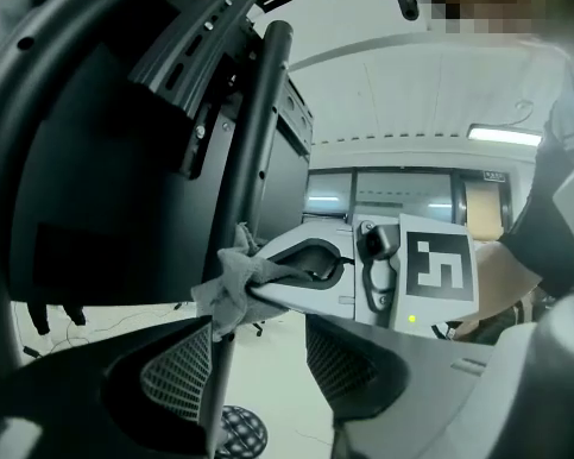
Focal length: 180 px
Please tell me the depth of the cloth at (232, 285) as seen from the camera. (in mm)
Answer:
132
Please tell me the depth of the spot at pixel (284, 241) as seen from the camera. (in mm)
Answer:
173
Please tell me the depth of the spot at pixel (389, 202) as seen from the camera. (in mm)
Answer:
2918
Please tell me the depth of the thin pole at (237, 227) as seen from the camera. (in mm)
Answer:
175
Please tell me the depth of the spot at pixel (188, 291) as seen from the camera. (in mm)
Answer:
232
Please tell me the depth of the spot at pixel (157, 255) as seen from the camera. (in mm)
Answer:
187
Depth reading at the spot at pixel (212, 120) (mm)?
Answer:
233
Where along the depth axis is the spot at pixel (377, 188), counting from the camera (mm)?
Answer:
3047
